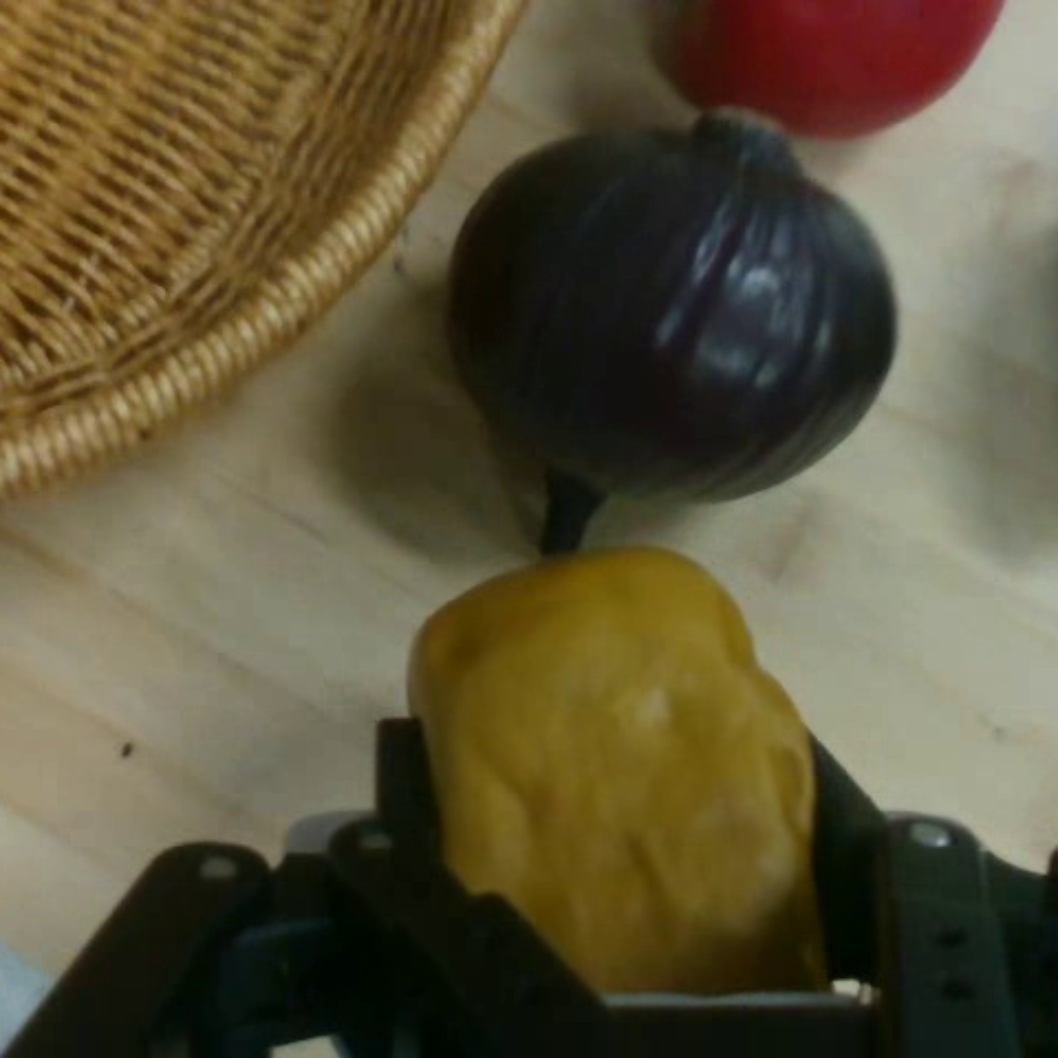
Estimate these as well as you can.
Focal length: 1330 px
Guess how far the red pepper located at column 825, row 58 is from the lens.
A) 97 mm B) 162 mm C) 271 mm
C
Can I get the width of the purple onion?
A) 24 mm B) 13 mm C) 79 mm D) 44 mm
C
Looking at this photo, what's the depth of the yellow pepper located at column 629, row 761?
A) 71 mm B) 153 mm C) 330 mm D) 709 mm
B
